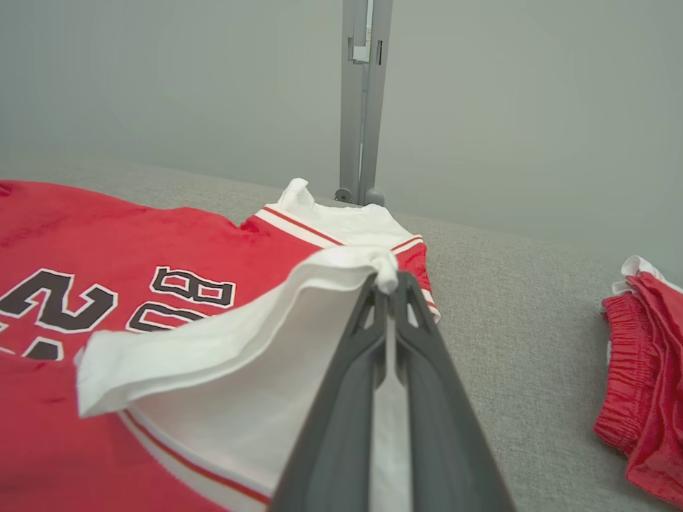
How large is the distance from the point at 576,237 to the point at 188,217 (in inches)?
25.90

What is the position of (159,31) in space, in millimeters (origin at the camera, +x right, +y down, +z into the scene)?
(-330, -408, 657)

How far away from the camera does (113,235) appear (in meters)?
0.309

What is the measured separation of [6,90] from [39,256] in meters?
0.869

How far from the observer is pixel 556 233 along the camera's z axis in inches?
25.21

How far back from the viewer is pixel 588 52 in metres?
0.481

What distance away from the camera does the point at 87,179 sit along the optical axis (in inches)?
16.47

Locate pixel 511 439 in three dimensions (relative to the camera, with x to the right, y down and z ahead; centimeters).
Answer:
(9.3, 10.0, 18.3)

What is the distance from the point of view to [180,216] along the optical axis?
330 mm

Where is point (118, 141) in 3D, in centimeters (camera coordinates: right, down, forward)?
(-49.9, -25.7, 82.7)

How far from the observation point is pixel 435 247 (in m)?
0.333

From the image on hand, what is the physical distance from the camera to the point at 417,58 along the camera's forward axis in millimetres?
562

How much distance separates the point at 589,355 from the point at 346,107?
1.819 feet

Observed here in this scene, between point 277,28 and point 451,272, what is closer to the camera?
point 451,272

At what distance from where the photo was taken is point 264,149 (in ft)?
2.398

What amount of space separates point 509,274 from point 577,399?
12.4 cm

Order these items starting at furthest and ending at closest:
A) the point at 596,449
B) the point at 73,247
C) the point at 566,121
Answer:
1. the point at 566,121
2. the point at 73,247
3. the point at 596,449

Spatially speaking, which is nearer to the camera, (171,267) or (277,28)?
(171,267)

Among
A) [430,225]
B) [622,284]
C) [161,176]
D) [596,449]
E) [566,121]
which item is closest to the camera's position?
[596,449]

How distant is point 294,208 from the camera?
0.330 metres

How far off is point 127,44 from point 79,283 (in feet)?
2.098

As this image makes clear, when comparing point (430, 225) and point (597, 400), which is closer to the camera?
point (597, 400)

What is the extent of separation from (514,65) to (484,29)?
71 mm
